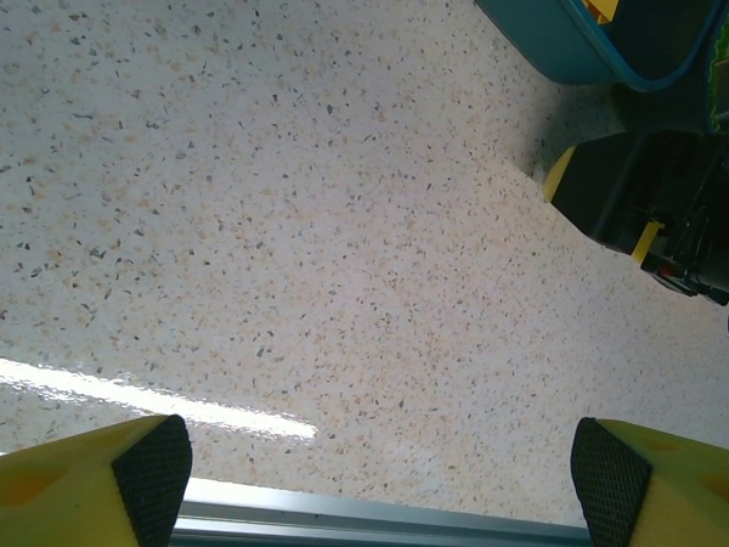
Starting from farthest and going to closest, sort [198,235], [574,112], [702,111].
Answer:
[574,112]
[702,111]
[198,235]

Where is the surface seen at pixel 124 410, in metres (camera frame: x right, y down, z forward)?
(-0.106, 0.060, 0.210)

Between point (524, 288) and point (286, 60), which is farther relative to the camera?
point (524, 288)

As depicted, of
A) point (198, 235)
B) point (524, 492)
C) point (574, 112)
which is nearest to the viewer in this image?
point (198, 235)

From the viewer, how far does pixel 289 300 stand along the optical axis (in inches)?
9.43

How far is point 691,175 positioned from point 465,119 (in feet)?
0.389

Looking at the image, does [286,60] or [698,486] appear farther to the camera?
[286,60]

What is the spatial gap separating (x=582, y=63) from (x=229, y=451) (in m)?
0.275

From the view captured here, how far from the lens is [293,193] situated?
23.0 centimetres

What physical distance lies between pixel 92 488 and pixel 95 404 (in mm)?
162

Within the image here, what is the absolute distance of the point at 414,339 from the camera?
0.939ft

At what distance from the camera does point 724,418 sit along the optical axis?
1.805 ft

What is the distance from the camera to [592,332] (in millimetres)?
379

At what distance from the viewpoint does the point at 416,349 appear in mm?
288

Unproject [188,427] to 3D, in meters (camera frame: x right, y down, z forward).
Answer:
(-0.084, 0.073, 0.227)

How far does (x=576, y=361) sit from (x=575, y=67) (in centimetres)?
22.6

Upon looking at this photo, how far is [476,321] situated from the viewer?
0.310 meters

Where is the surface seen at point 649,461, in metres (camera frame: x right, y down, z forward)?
(0.043, 0.028, 0.070)

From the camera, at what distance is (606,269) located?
37.1 centimetres

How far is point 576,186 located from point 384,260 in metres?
0.116

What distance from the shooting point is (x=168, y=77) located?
0.633ft

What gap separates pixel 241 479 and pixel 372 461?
0.265 ft
